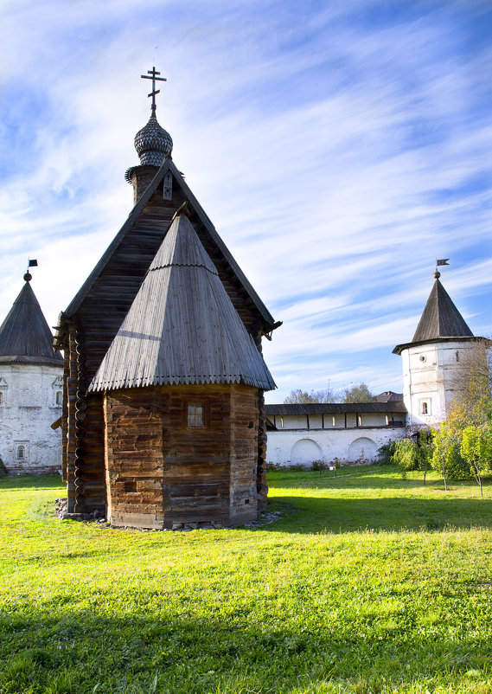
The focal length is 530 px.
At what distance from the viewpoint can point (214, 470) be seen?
37.0 ft

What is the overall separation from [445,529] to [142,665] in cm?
802

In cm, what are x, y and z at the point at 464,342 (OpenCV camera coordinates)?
(1397, -30, 3375)

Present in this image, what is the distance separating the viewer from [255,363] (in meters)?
12.3

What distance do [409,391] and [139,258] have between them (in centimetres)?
2608

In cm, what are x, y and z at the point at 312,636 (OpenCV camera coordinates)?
(64, 276, 505)

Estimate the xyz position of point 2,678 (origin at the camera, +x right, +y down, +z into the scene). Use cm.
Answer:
(-193, 262, 418)

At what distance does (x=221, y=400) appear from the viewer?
11.5m

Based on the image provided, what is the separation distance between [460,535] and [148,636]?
20.9ft

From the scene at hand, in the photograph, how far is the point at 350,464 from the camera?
33.5m

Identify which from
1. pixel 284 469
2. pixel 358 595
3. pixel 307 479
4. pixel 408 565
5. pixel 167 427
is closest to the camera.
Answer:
pixel 358 595

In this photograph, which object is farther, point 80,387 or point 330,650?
point 80,387

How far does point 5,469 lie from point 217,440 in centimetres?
2470

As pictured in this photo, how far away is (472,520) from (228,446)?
613 cm

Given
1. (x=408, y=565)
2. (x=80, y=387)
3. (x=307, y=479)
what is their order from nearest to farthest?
(x=408, y=565) → (x=80, y=387) → (x=307, y=479)

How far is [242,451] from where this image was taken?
11.9m

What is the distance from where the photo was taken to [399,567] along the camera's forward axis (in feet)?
22.8

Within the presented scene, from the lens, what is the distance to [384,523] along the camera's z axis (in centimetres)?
1173

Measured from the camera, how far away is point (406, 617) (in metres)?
5.40

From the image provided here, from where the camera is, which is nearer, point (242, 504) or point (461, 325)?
point (242, 504)

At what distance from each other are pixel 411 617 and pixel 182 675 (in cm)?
244

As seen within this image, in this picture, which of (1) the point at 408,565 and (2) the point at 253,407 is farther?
(2) the point at 253,407

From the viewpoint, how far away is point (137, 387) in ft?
36.6
